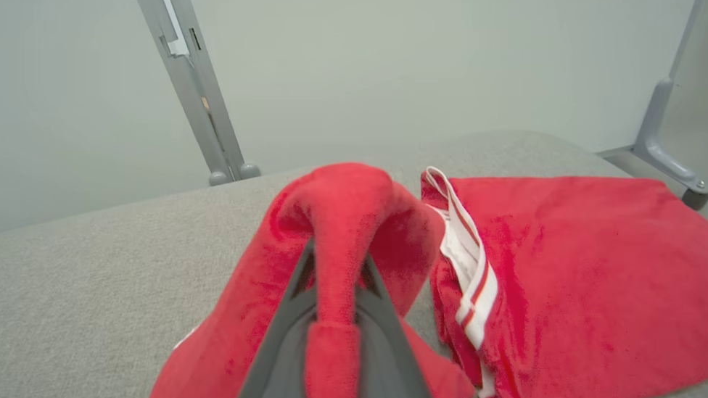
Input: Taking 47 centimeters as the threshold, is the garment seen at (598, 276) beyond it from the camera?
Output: No
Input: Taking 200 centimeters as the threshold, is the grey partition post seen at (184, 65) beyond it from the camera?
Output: No
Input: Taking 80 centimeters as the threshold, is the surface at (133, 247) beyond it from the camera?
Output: No
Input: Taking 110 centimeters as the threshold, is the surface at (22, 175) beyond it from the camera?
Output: No
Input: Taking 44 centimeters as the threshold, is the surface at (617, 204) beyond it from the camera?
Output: No
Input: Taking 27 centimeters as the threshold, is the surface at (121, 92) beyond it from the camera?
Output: Yes
